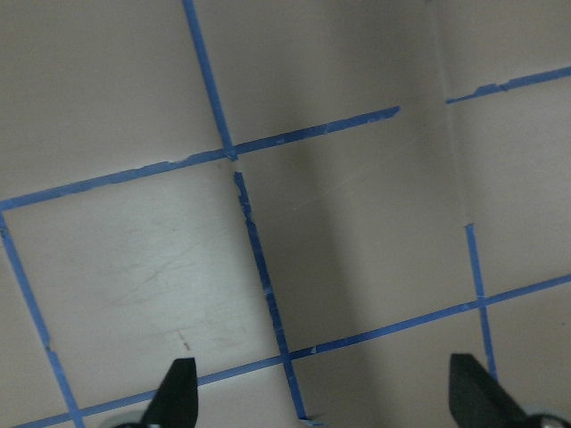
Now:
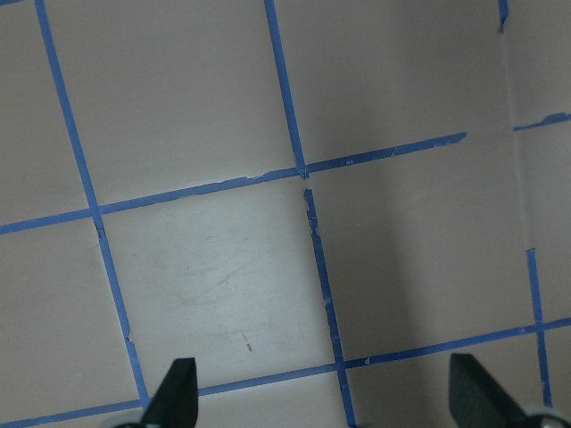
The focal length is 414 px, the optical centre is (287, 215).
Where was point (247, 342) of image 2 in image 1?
[184, 341]
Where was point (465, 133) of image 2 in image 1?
[398, 107]
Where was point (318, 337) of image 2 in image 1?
[259, 330]
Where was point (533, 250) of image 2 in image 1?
[471, 225]
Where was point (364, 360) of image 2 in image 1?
[310, 350]
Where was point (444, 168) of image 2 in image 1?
[379, 145]
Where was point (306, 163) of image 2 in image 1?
[234, 144]
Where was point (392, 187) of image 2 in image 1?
[327, 167]
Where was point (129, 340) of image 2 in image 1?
[50, 349]
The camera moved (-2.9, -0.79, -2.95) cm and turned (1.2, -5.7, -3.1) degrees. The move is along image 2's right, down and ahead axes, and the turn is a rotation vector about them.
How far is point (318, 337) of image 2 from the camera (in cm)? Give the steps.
Match in image 1: (259, 330)
Lens distortion: small
Corrected for the turn = (259, 330) rotated by (-1.2, 5.7, 3.1) degrees = (294, 339)
Disparity in x = 294 − 318 = -24 px
Pixels from centre = 294 − 287 = 7 px
Depth = (focal length × move right − pixels from centre × move ahead) ÷ disparity = (414 × (-2.9) − 7 × (-2.95)) ÷ (-24) = (-1200.6 − (-20.65)) ÷ (-24) = -1179.95 ÷ (-24) = 49.2 cm
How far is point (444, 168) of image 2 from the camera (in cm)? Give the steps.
Match in image 1: (379, 145)
Lens distortion: small
Corrected for the turn = (379, 145) rotated by (-1.2, 5.7, 3.1) degrees = (427, 158)
Disparity in x = 427 − 444 = -17 px
Pixels from centre = 427 − 287 = 140 px
Depth = (focal length × move right − pixels from centre × move ahead) ÷ disparity = (414 × (-2.9) − 140 × (-2.95)) ÷ (-17) = (-1200.6 − (-413)) ÷ (-17) = -787.6 ÷ (-17) = 46.3 cm
